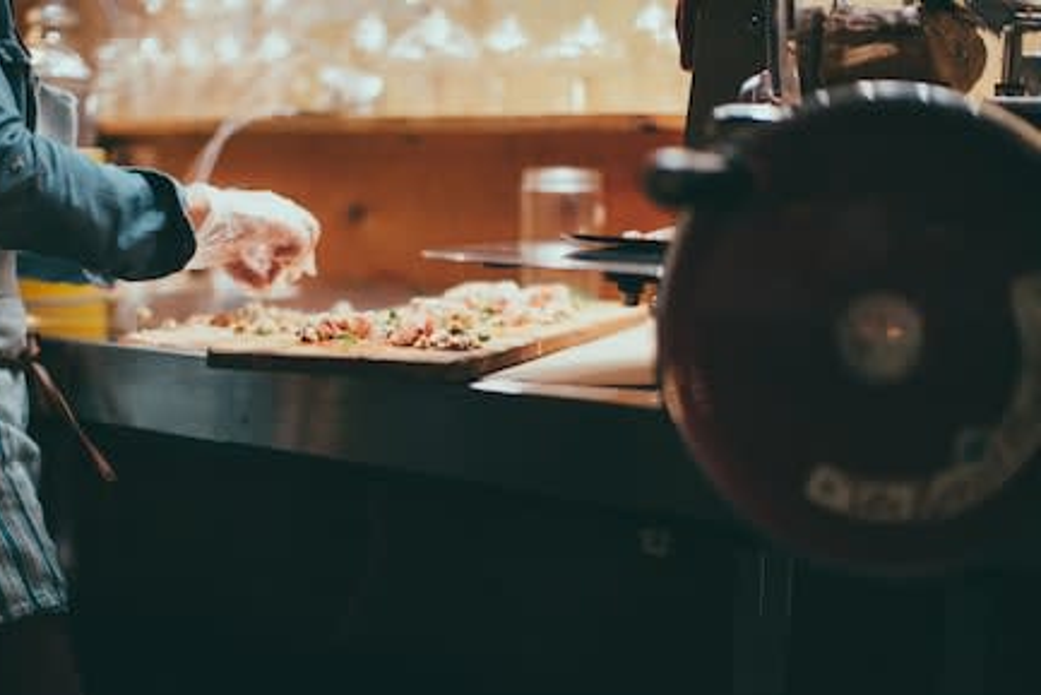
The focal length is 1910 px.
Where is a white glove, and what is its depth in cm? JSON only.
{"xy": [251, 234], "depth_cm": 162.5}
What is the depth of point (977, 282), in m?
1.153
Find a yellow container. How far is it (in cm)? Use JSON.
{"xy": [66, 309], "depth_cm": 186.2}
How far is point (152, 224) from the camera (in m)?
1.480
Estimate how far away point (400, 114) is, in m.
2.268
